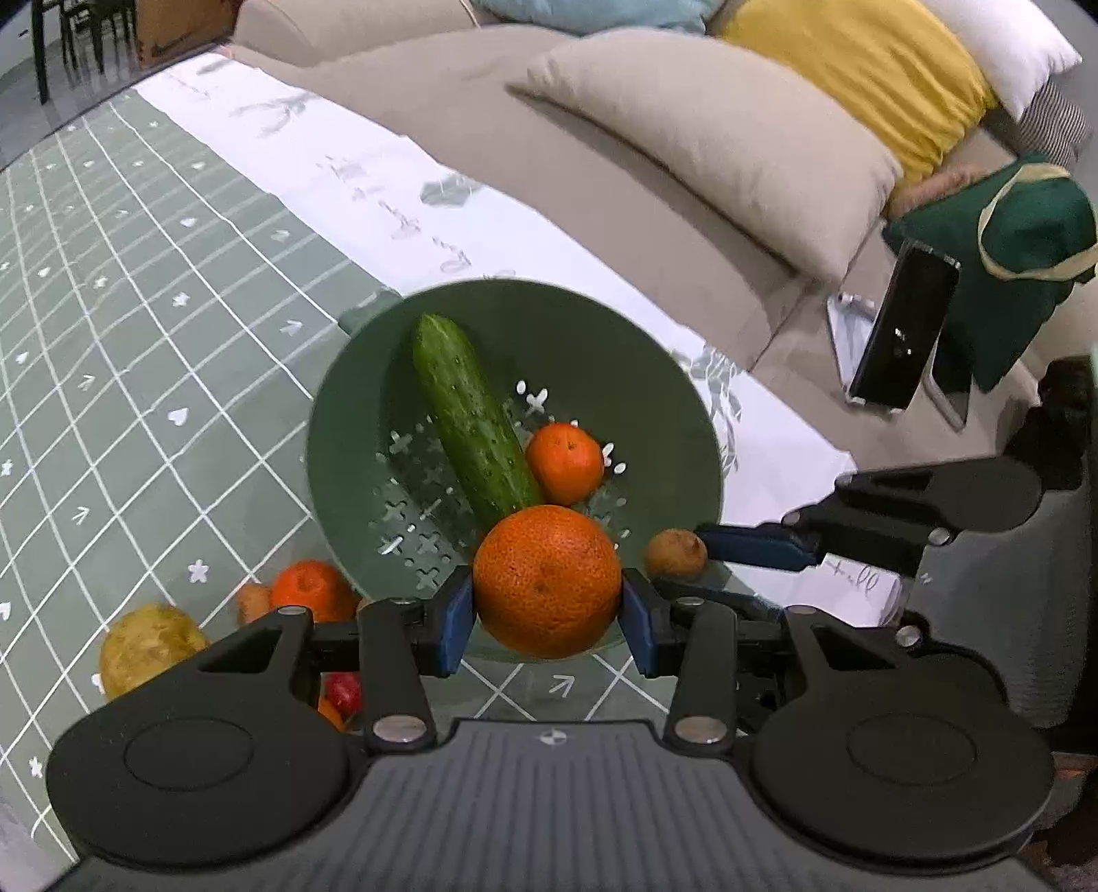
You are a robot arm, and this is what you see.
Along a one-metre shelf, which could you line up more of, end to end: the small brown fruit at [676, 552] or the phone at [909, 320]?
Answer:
the small brown fruit
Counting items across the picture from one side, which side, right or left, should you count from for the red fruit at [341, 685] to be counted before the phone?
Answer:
left
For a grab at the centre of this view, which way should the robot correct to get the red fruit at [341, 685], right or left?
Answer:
left
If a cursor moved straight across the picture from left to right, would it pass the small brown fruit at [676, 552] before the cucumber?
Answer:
no
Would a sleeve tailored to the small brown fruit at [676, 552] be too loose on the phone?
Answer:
no
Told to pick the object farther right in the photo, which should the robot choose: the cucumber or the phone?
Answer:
the phone
